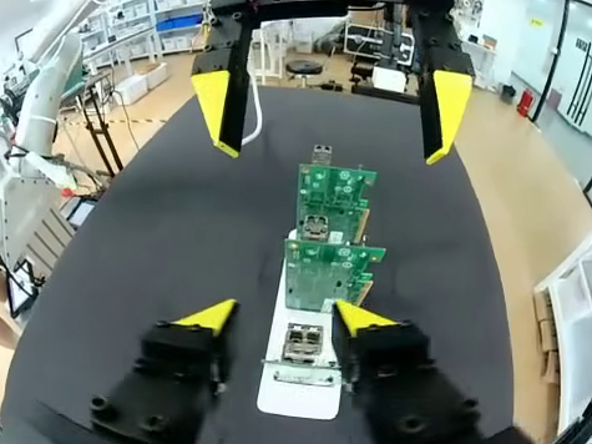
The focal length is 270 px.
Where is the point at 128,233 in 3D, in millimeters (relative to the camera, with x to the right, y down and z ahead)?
(-253, 21, 344)

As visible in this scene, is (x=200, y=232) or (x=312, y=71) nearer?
(x=200, y=232)

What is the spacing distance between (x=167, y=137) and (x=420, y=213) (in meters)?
0.523

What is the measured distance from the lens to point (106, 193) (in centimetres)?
40.1

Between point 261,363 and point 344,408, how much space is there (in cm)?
9.8

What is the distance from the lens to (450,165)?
449 millimetres

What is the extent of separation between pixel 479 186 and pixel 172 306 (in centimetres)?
191.6

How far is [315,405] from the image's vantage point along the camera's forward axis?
0.211 meters

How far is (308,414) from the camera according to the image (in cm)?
20.6

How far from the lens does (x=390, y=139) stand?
0.498 meters

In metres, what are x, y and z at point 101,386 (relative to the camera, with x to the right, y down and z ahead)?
(-0.225, 0.195, 0.198)

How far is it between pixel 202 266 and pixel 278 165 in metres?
0.216

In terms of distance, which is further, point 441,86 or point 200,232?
point 200,232

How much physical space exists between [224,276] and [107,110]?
3341mm

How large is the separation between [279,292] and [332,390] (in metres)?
0.126

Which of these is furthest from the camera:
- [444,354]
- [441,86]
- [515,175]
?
[515,175]

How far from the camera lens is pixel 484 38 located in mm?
2541

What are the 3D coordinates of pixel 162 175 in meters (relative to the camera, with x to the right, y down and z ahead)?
(-0.241, -0.082, 0.429)

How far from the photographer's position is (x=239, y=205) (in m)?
0.382

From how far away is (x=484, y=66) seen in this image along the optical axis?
113.60 inches

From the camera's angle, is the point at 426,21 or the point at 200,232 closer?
the point at 426,21

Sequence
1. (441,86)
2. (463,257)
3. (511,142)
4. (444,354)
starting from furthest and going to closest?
(511,142)
(463,257)
(444,354)
(441,86)

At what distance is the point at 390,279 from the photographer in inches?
11.98
